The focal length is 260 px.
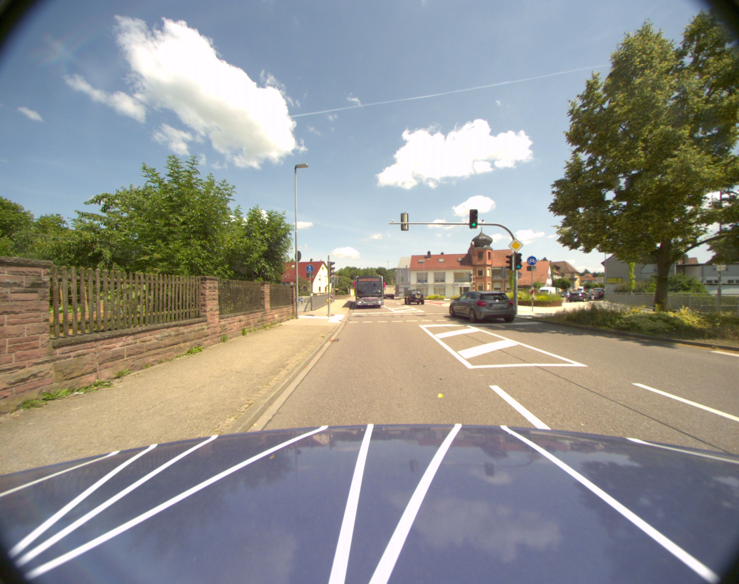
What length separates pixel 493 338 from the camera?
846cm

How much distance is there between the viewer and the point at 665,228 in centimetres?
778

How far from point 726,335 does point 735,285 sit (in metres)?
52.2

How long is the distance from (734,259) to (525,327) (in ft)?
18.3

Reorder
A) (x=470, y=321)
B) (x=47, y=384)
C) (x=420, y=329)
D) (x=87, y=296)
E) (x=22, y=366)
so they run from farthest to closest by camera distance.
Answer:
(x=470, y=321) > (x=420, y=329) > (x=87, y=296) > (x=47, y=384) > (x=22, y=366)

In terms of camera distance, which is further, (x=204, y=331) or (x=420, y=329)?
(x=420, y=329)

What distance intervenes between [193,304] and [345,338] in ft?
15.4

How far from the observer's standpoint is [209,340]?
670 centimetres

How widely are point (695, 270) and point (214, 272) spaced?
70.3 m

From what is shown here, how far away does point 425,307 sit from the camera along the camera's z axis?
23.6 m

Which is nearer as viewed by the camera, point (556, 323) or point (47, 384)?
point (47, 384)

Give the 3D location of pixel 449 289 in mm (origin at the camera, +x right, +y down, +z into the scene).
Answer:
(15777, -1073, 52322)

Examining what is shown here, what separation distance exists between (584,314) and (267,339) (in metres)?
12.0

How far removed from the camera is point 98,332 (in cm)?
417

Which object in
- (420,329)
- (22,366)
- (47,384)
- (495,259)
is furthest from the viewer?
(495,259)

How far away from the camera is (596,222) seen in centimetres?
896

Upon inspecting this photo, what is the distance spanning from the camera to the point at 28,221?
53.2 ft

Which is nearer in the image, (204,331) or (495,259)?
(204,331)

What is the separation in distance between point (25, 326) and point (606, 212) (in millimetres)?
15000

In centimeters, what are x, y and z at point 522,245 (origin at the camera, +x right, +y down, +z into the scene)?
(833, -273, 1426)

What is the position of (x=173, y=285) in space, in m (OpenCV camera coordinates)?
(-4.53, -0.22, 5.96)

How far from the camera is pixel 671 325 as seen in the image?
26.1 feet

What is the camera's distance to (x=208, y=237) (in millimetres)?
7104
